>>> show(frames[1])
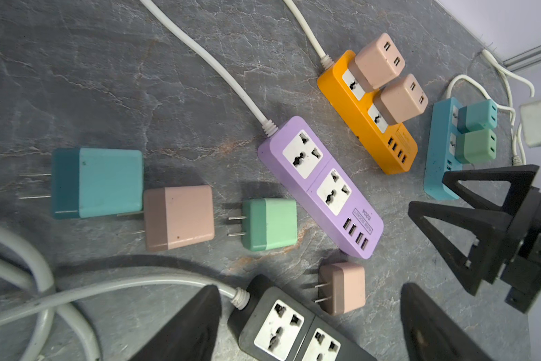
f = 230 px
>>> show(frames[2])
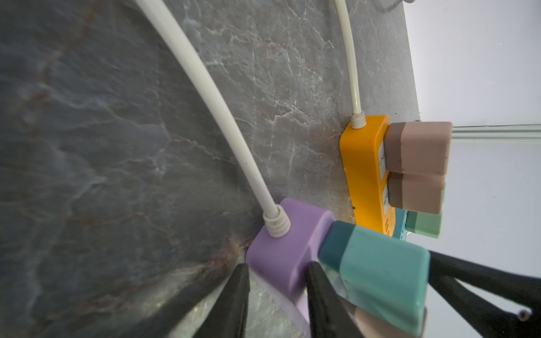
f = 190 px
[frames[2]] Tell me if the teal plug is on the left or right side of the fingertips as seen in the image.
right
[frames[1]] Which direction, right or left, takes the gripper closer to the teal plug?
left
